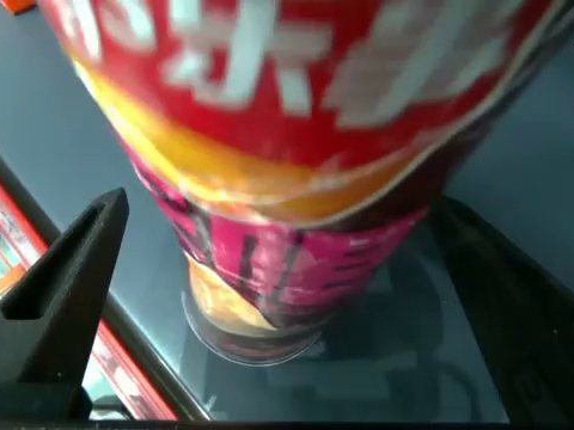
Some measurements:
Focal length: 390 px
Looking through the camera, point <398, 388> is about 18 centimeters away.
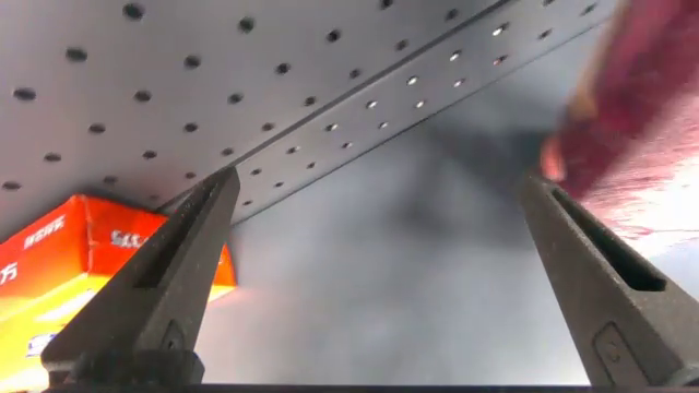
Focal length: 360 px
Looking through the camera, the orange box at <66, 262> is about 14 centimeters away.
